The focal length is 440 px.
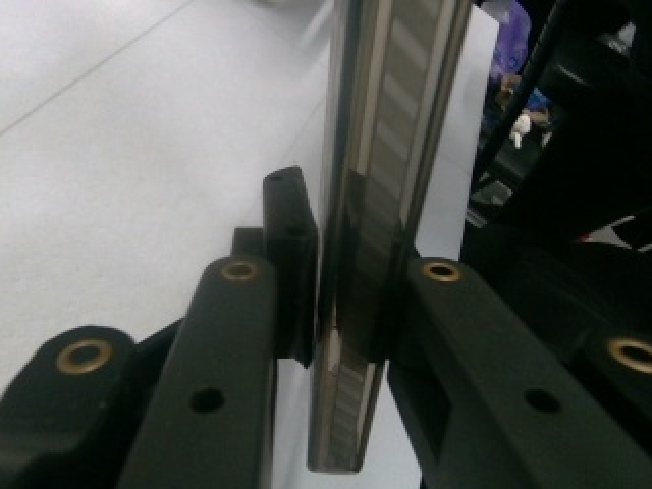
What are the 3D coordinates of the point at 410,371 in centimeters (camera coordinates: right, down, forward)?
(1.6, 2.4, 8.5)

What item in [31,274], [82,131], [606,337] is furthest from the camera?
[82,131]

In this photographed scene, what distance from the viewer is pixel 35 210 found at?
5.71 inches

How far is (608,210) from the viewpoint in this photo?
386 mm

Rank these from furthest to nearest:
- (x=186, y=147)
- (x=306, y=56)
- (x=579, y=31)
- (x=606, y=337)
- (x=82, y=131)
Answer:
(x=579, y=31), (x=306, y=56), (x=186, y=147), (x=82, y=131), (x=606, y=337)

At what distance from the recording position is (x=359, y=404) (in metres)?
0.097

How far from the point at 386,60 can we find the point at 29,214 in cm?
13.8

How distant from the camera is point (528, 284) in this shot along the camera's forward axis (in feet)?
0.883

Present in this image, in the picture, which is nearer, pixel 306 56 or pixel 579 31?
pixel 306 56

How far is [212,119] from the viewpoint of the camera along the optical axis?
208 millimetres

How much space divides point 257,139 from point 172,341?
0.520 feet

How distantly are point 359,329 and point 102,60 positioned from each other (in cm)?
18.0

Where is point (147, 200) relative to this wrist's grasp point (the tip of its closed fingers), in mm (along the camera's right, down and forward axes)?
(-65, -13, 62)

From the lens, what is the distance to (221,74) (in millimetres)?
226

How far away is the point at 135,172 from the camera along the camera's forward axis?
0.566 feet

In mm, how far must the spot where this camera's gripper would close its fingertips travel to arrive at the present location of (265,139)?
123

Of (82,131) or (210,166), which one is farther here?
(210,166)

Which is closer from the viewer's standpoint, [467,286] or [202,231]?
[467,286]

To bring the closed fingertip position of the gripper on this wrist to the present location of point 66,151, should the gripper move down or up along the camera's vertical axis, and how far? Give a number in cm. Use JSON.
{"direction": "up", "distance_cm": 3.1}

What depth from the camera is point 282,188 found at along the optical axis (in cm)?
10.8

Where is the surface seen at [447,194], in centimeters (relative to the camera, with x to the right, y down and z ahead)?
(7.2, -3.0, 27.5)

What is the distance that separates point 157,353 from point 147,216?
109 millimetres

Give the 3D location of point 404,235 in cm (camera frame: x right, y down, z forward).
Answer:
(1.3, -0.2, 7.7)

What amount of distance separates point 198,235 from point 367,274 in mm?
111

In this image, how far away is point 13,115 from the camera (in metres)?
0.157

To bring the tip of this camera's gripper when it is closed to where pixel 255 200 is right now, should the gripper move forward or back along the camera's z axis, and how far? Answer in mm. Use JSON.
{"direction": "forward", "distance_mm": 89}
